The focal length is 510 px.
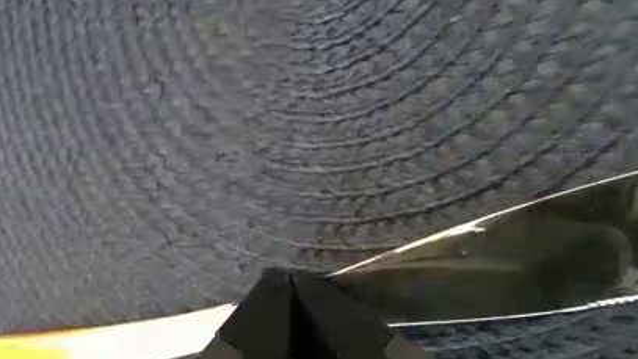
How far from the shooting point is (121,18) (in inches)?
4.99

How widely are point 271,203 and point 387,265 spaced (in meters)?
0.029

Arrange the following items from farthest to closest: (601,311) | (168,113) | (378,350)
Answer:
(168,113)
(601,311)
(378,350)

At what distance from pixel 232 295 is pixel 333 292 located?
37 mm

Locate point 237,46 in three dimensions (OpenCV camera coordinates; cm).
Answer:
(-1.9, -3.0, 11.6)

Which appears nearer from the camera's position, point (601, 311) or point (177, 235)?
point (601, 311)

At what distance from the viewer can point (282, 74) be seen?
0.112 meters

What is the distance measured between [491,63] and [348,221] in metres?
0.040

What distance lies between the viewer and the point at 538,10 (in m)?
0.095

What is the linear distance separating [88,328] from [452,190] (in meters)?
0.107

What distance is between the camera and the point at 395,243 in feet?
0.347

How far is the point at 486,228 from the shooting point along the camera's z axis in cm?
10.0

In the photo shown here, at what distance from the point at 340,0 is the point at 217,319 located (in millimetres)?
78

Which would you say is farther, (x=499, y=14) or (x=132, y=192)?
(x=132, y=192)

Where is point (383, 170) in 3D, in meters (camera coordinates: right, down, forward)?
(0.012, -0.002, 0.106)

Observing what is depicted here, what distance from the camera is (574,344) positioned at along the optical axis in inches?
3.77

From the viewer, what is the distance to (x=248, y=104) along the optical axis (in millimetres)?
116

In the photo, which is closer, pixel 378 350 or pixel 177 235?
pixel 378 350

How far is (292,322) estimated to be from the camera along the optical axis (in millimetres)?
87

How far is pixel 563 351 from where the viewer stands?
9.6 centimetres

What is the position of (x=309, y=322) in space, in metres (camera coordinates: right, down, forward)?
(-0.002, 0.023, 0.083)

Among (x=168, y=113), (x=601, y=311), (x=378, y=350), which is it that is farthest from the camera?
(x=168, y=113)

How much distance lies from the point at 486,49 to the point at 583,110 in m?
0.019
